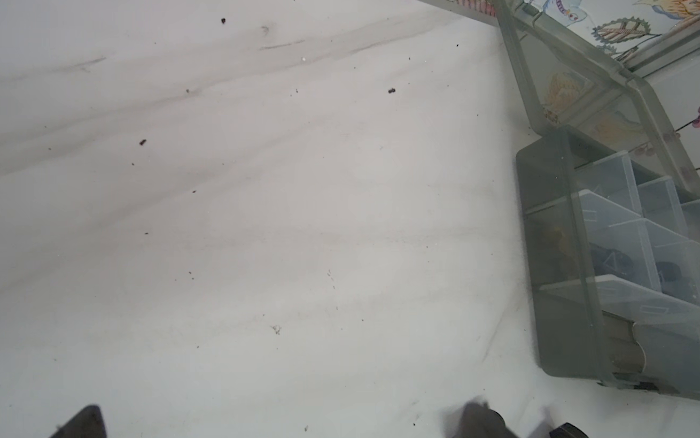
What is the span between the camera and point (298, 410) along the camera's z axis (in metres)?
0.196

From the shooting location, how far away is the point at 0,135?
0.149 meters

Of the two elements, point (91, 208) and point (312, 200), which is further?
point (312, 200)

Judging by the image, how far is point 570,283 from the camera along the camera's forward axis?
307 mm

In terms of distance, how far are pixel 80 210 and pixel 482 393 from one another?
11.02 inches

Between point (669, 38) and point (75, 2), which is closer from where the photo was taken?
point (75, 2)

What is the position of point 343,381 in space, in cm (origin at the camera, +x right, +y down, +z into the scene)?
(-0.5, 9.1, 21.7)

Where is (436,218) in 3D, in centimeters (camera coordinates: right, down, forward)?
(6.4, 0.0, 30.2)

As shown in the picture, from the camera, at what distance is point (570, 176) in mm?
328

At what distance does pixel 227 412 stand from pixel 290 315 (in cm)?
5.9

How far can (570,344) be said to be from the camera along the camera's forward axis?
297 mm

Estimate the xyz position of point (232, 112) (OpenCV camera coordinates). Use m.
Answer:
(-0.078, -0.065, 0.226)

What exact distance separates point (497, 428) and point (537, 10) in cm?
52.6

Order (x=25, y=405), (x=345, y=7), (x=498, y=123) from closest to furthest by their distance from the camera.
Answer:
(x=25, y=405) → (x=345, y=7) → (x=498, y=123)

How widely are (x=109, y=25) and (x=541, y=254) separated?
0.359m

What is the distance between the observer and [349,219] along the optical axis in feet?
0.832

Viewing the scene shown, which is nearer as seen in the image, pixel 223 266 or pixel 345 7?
pixel 223 266

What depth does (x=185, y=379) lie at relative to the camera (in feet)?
0.550

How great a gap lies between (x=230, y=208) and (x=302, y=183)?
0.179 feet

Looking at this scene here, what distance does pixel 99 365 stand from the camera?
0.148m

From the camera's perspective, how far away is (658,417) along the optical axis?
0.383 metres

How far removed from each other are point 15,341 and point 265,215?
0.447 ft

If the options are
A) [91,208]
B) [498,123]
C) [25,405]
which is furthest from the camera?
[498,123]
